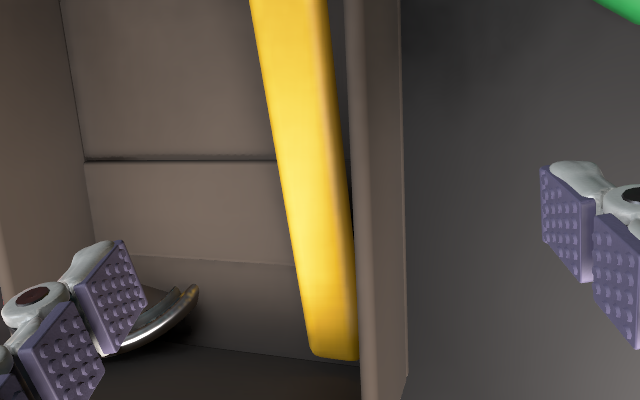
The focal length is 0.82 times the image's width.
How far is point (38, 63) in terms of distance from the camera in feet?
0.748

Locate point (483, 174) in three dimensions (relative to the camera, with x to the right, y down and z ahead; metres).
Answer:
(0.064, -0.010, 0.206)

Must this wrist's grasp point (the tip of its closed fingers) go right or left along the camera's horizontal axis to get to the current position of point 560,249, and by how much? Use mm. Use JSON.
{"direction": "right", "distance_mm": 58}

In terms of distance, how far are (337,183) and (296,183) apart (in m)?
0.015

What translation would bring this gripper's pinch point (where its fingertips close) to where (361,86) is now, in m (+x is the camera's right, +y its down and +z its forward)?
(0.009, -0.043, 0.000)

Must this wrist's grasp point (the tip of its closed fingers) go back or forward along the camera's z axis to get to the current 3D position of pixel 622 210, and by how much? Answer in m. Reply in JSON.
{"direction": "back", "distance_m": 0.040}

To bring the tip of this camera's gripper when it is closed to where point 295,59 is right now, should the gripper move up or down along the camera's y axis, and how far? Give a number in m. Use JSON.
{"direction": "up", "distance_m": 0.055}

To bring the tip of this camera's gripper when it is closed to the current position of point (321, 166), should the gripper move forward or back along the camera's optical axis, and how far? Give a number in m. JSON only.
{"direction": "forward", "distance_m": 0.032}

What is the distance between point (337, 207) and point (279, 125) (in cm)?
3.6

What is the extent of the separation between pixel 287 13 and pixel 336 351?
13.7 cm

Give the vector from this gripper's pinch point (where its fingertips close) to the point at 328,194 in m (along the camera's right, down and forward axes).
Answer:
(0.000, -0.013, 0.037)

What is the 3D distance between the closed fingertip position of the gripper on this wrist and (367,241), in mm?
16

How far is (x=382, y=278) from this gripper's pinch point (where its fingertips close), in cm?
3.6

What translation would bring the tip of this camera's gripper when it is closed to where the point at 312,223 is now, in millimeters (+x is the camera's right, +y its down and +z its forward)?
(-6, -2, 45)

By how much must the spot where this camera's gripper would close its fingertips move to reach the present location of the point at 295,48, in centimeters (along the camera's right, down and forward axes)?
(-1.0, -5.8, 1.5)

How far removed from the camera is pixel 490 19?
0.192 m

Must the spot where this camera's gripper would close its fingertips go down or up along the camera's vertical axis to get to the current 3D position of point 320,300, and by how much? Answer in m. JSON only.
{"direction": "down", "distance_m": 0.029}

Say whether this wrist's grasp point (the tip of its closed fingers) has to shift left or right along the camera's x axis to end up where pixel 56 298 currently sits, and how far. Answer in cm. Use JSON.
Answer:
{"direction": "left", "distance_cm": 6.5}

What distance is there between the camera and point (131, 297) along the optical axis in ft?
0.493

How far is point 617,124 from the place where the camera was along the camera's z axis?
7.36 inches
